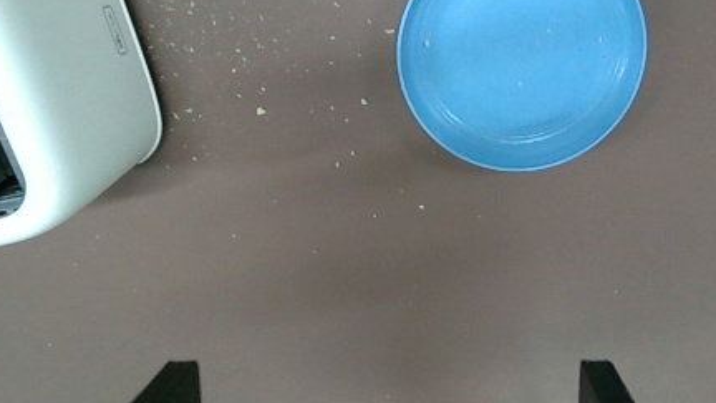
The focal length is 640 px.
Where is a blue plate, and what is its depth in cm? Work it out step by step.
Location: (521, 33)
Endpoints: (398, 48), (645, 48)
Apparent size = 645 - 398 = 247 px
True size: about 19.7 cm
Depth = focal length * true size / apparent size = 640 * 19.7 / 247 = 51.0 cm
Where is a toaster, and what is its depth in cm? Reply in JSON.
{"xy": [20, 57], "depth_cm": 37.9}
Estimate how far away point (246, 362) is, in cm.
63.8
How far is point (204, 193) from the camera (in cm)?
57.5
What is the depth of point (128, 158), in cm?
49.0
